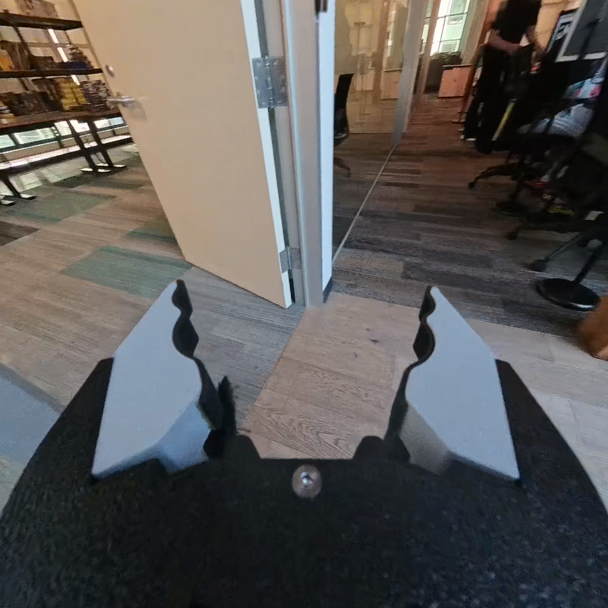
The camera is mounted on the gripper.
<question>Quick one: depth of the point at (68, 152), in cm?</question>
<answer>459.4 cm</answer>
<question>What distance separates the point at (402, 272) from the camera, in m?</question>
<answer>1.569 m</answer>
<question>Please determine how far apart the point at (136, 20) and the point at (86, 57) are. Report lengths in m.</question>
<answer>6.543 m</answer>
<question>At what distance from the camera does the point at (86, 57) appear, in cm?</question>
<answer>487.3 cm</answer>
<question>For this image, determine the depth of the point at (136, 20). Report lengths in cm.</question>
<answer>86.7 cm</answer>
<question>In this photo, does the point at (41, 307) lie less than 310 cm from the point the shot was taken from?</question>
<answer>yes</answer>
